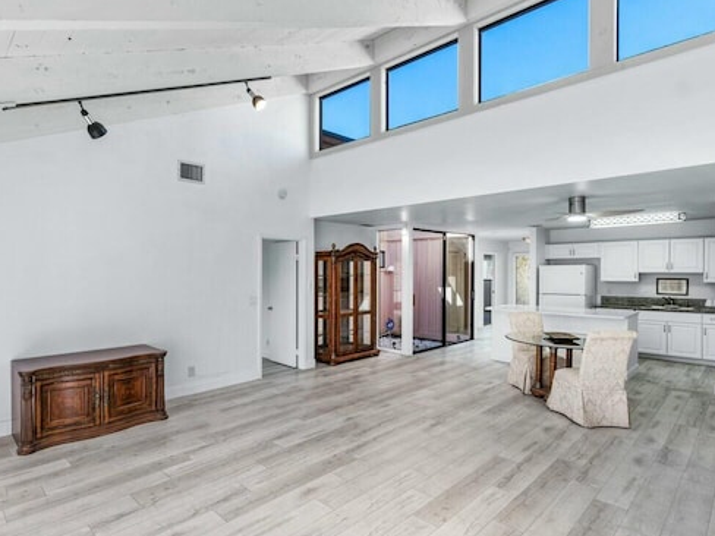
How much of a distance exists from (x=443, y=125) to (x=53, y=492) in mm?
4877

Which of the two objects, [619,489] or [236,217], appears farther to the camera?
[236,217]

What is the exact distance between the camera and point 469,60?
475 cm

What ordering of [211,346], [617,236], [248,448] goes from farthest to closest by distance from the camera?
[617,236] → [211,346] → [248,448]

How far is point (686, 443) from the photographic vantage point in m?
3.86

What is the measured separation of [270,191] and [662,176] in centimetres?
446

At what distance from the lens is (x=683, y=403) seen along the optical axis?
16.3ft

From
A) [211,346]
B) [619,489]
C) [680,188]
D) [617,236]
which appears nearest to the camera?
[619,489]

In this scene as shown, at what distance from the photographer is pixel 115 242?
4463 millimetres

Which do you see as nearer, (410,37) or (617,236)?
(410,37)

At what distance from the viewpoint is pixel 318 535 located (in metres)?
2.41

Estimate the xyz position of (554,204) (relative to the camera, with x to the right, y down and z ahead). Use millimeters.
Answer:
(2430, -789, 5438)

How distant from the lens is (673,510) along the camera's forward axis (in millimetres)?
2766

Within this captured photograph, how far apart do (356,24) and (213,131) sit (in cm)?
266

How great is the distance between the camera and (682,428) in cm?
421

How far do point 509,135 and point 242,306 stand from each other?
379 centimetres

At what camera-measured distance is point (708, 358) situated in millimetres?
6785

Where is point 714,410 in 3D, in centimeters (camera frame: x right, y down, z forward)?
(378, 152, 473)

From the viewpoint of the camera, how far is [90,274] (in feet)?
14.0

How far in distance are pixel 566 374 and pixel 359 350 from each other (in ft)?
11.4

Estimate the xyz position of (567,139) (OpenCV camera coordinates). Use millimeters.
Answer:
(1903, -1167, 4006)

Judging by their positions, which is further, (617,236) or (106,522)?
(617,236)

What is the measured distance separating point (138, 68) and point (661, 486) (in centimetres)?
505
